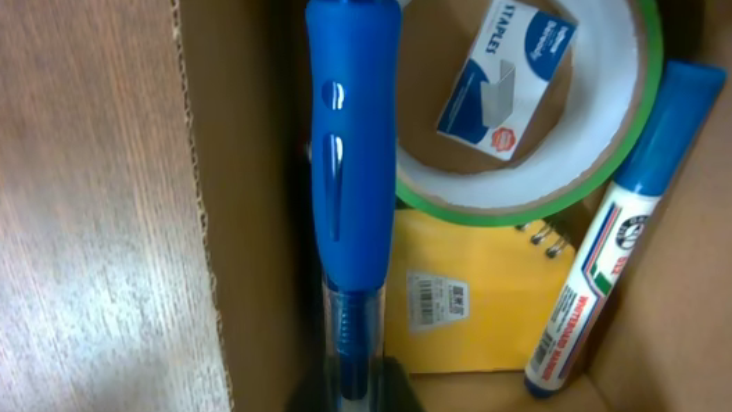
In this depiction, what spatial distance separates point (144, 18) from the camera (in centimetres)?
18.2

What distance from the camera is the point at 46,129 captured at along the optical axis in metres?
0.198

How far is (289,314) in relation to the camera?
0.157 meters

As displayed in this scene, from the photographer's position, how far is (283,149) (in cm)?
15.5

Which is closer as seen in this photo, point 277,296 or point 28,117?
point 277,296

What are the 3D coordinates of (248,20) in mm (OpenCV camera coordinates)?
(-33, -52, 125)

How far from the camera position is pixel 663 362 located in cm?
15.2

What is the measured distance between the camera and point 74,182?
204 mm

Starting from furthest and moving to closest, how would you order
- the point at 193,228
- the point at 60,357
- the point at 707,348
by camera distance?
1. the point at 60,357
2. the point at 193,228
3. the point at 707,348

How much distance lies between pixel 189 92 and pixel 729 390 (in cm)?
15.6

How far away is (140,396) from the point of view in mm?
237

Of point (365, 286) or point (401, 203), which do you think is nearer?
point (365, 286)

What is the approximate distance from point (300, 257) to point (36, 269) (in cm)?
14.6

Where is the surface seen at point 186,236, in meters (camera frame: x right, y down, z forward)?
(-0.084, 0.014, 0.208)

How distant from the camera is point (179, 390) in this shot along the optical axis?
23.4 cm

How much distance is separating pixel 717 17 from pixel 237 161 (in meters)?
0.137

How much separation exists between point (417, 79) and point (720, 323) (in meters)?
0.124

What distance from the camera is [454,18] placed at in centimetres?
16.6

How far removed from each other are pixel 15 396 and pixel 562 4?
32.7 centimetres

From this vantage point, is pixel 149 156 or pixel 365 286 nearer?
pixel 365 286

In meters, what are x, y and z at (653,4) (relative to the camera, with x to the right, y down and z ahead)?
(0.077, -0.054, 0.122)

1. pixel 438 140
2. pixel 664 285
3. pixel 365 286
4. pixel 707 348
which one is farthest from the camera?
pixel 438 140
